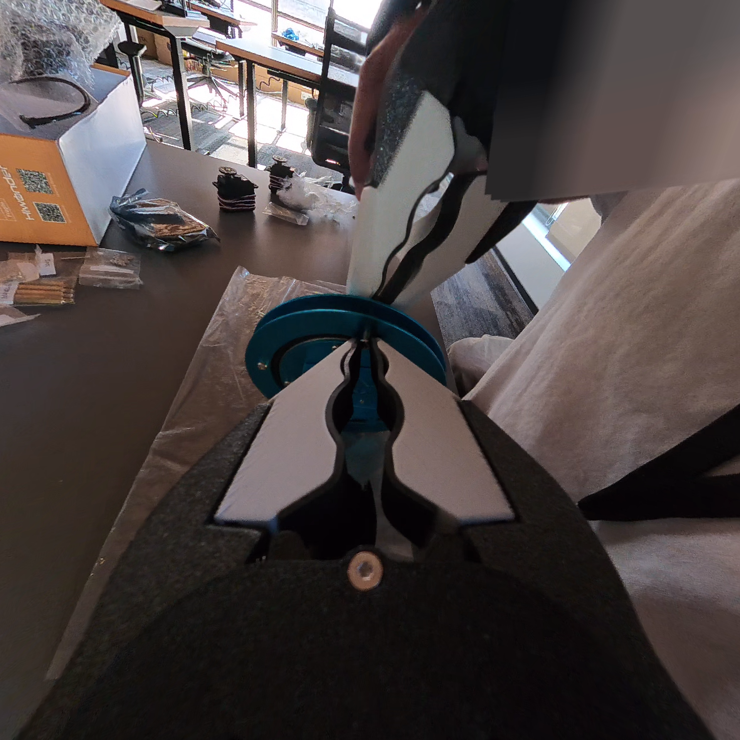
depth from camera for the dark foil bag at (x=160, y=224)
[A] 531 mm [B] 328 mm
B
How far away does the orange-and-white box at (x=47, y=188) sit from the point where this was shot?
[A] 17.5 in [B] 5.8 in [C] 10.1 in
C
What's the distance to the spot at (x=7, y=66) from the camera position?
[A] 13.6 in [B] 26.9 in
A
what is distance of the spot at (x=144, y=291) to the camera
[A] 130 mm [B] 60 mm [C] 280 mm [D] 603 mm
C
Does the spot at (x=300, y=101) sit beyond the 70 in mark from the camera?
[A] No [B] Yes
B
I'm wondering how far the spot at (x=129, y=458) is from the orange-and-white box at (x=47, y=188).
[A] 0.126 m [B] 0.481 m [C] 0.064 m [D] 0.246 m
D
